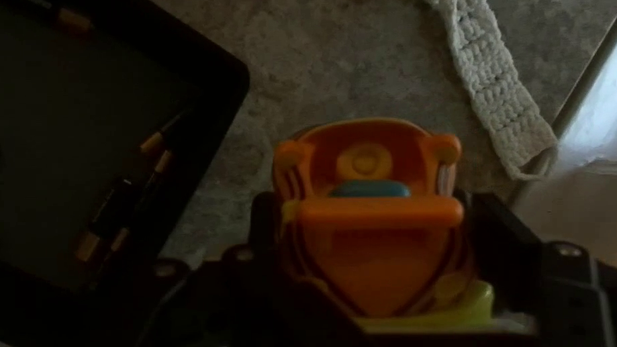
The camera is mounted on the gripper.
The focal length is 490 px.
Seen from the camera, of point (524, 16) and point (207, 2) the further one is point (524, 16).
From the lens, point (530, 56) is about 37.0 centimeters away.
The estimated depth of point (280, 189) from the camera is 15.6 centimeters.
